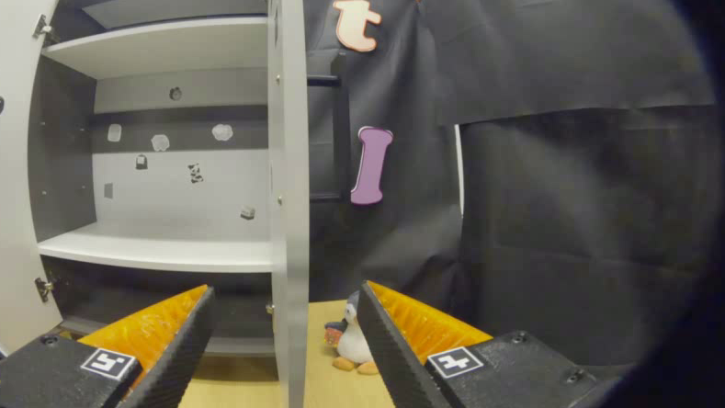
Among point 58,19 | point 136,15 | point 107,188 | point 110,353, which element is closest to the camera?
point 110,353

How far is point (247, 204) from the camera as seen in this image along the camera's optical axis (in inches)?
27.24

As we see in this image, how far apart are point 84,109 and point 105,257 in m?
0.446

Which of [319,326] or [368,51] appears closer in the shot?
[319,326]

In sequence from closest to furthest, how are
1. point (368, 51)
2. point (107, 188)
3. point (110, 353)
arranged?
1. point (110, 353)
2. point (107, 188)
3. point (368, 51)

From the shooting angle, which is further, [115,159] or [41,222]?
[115,159]

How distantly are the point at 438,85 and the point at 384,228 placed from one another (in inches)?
24.30

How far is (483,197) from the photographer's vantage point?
90.2 centimetres

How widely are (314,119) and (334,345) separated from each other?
0.732 metres

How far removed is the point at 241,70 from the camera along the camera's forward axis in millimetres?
610

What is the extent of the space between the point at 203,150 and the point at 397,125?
25.45 inches

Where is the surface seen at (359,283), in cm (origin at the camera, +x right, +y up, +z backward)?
(0.2, -33.9, -108.0)

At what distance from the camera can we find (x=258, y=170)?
68.5 centimetres

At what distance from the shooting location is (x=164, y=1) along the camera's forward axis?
1.280 ft

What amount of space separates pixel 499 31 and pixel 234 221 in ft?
3.216

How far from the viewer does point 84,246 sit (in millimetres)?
355

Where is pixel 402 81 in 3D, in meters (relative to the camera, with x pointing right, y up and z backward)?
(0.164, 0.484, -0.967)

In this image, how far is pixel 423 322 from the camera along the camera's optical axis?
0.379ft

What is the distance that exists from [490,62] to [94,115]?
1144mm

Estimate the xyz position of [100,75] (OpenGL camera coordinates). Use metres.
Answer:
(-0.614, 0.349, -0.431)

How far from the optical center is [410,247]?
110.4cm

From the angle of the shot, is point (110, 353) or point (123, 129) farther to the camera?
point (123, 129)

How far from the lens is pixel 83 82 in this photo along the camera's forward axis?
39.5cm
